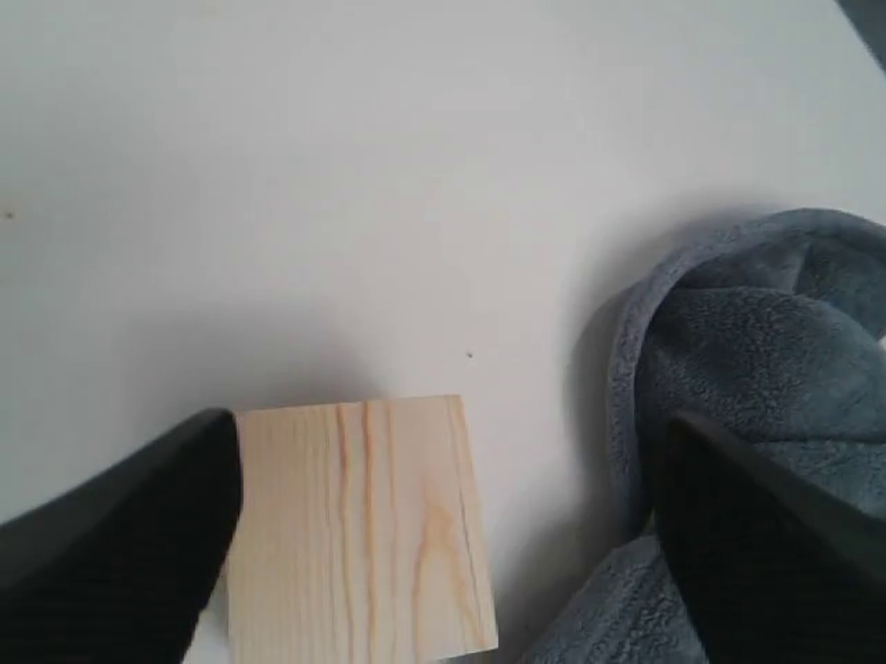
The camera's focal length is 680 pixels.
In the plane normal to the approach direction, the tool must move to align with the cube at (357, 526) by three centimetres to the left and six centimetres down.
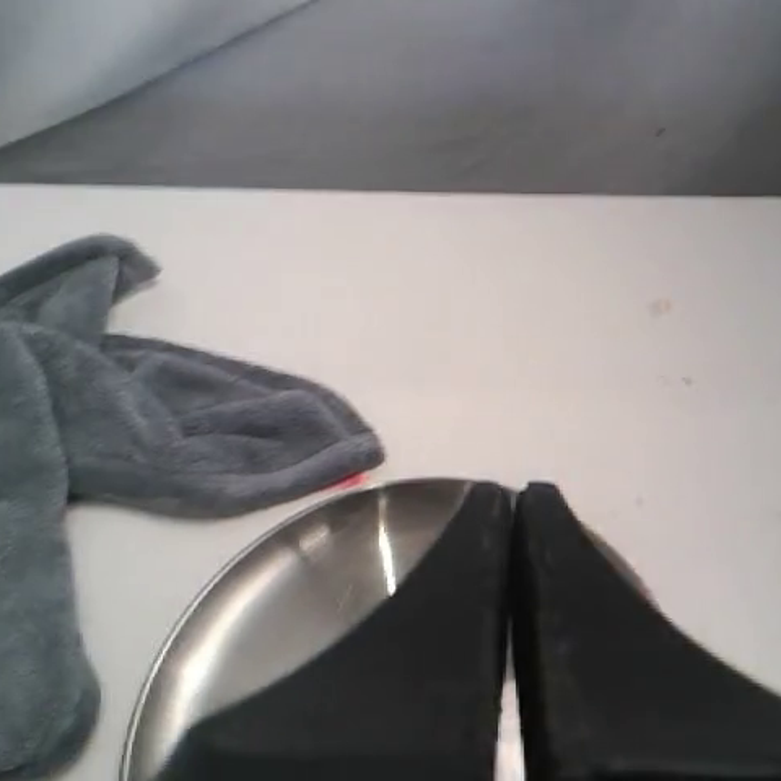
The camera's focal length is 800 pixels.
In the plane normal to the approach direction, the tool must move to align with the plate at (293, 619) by eleven centimetres to the left and twenty centimetres down.
